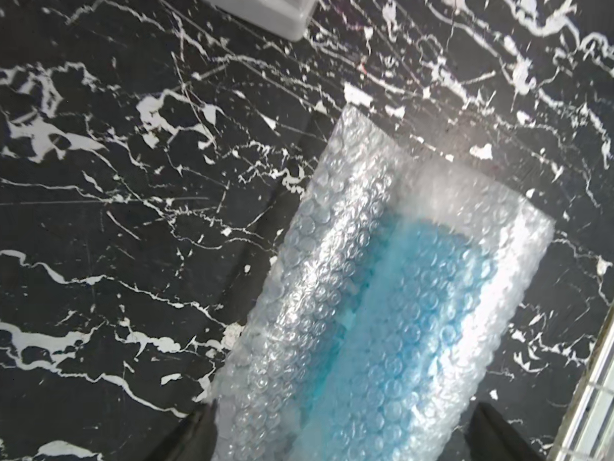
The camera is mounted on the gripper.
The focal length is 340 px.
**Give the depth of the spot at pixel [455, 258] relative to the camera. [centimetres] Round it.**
Somewhere near 18 cm.

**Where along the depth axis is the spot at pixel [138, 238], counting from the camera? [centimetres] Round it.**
Somewhere near 20 cm.

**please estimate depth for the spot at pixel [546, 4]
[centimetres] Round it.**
Its depth is about 23 cm.

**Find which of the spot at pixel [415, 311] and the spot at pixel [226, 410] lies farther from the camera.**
The spot at pixel [226, 410], I'd say.

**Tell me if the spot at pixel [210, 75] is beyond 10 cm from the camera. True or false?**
true

